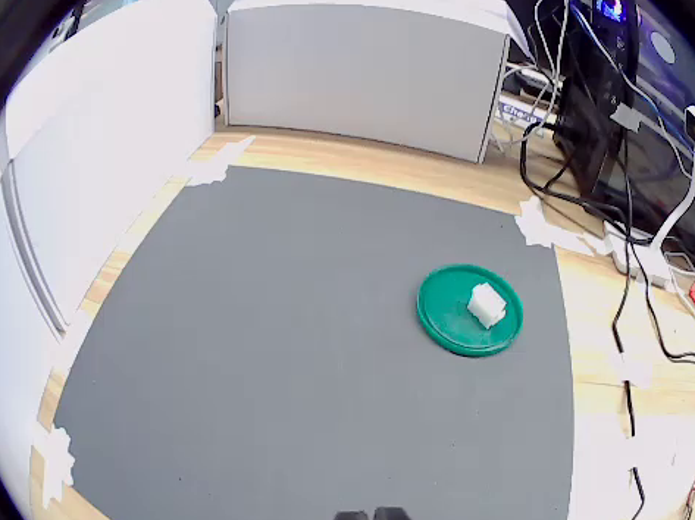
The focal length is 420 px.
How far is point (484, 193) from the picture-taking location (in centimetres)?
43.4

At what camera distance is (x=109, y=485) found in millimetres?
182

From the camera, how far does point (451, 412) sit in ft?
0.823

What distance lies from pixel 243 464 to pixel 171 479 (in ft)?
0.177

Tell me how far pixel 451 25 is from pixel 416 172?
193mm

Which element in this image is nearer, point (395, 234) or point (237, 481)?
point (237, 481)

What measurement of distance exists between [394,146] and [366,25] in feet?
0.566

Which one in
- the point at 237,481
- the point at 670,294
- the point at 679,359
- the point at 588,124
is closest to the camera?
the point at 237,481

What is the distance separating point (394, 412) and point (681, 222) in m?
0.515

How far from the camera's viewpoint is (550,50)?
16.95 inches

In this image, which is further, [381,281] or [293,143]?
[293,143]

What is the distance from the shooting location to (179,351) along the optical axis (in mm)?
272

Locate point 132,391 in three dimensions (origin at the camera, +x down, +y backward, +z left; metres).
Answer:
(0.090, -0.243, 0.157)

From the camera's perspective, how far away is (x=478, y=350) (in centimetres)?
28.0

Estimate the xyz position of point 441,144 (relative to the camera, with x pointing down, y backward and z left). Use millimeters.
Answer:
(-142, -477, -112)

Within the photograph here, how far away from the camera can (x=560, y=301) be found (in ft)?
1.069

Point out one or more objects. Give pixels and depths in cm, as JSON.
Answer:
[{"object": "white terminal", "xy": [487, 304], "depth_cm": 29.6}, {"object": "green lid", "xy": [450, 326], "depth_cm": 29.7}]

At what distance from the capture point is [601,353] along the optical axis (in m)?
0.285
